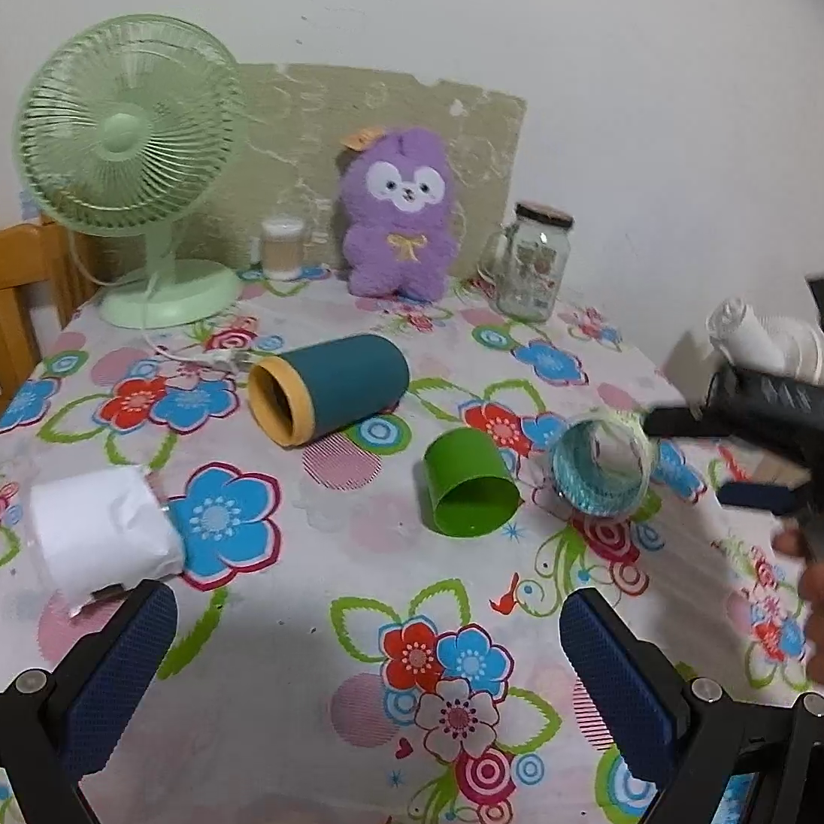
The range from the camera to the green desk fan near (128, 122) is 0.266 meters.
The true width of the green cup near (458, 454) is 0.048 meters.
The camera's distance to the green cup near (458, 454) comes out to 0.264 meters.
